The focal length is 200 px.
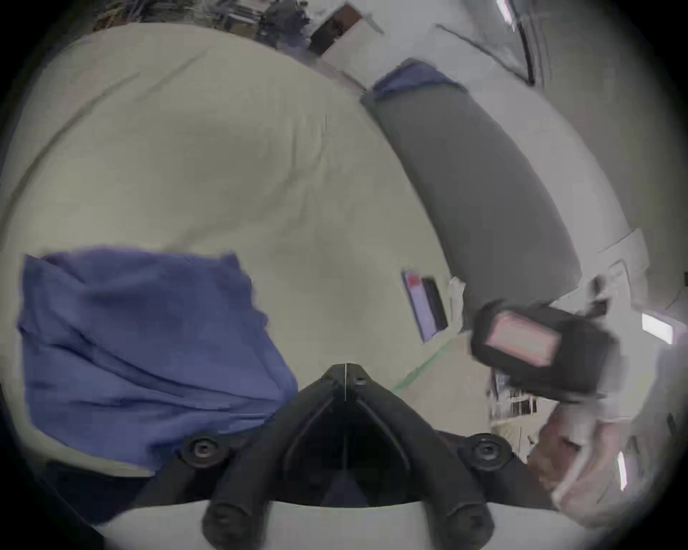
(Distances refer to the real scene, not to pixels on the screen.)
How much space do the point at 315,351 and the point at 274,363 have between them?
0.055 metres

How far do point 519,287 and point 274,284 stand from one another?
0.745m

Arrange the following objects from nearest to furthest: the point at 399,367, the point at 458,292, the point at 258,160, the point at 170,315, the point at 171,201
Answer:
the point at 170,315
the point at 171,201
the point at 258,160
the point at 399,367
the point at 458,292

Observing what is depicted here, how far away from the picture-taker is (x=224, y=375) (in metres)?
0.154

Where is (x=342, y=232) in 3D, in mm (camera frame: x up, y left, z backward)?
(75, 4, -351)

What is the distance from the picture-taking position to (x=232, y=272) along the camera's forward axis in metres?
0.188

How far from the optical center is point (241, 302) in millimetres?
187

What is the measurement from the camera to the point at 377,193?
52.4cm

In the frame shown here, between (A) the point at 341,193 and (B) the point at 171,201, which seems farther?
(A) the point at 341,193

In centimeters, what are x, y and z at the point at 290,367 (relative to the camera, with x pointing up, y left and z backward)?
(-10.0, 5.9, -20.5)

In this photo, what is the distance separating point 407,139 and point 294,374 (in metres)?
1.040

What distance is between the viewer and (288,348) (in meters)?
0.212

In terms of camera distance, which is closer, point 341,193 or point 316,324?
point 316,324

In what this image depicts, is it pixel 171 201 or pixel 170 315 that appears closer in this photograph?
pixel 170 315

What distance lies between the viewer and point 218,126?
0.748ft

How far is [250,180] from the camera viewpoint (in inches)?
9.74

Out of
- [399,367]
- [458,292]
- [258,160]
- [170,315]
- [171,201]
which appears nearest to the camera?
[170,315]

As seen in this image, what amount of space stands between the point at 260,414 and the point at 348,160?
21.74 inches

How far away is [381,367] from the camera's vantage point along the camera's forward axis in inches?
11.91

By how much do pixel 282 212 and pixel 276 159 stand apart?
11.4cm

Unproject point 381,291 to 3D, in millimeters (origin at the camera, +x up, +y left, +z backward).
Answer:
(-29, -67, -370)

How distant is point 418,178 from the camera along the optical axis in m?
0.796

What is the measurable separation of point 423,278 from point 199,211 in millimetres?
509
